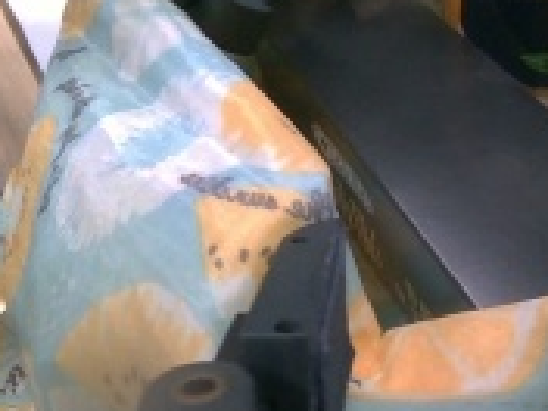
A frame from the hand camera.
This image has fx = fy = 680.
Input: Tell me the distance from the camera to the spot at pixel (94, 10). Report lengths in centimeters. Round it.
Output: 19 centimeters
Input: Does the camera see the spot at pixel (228, 356) at a greater distance than the spot at pixel (60, 179)?
Output: No
Input: Depth estimate for the spot at pixel (91, 306), please. Report lengths in centimeters. Round it.
Output: 13 centimeters
Input: distance camera the spot at pixel (35, 328)
Report lengths in centimeters. Round it.
Output: 14 centimeters
